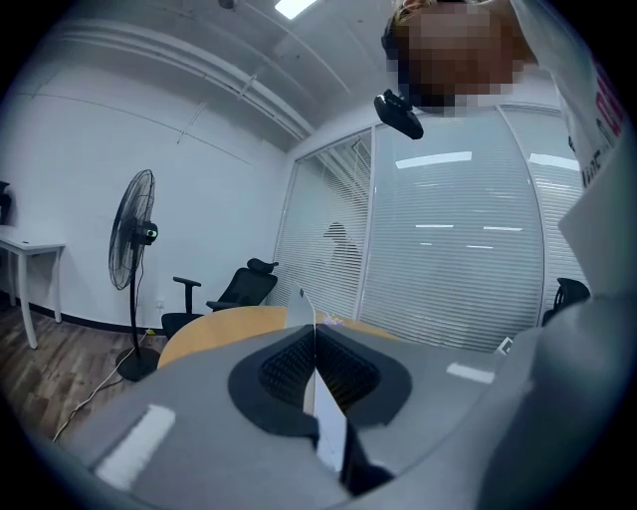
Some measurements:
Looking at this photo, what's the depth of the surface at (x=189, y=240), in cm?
120.6 cm
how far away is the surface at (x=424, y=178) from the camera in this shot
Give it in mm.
795 mm
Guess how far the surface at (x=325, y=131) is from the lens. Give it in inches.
59.7 in
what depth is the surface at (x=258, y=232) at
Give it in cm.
171.3 cm
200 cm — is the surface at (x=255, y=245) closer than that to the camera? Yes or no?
yes
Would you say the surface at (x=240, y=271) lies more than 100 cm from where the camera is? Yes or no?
yes
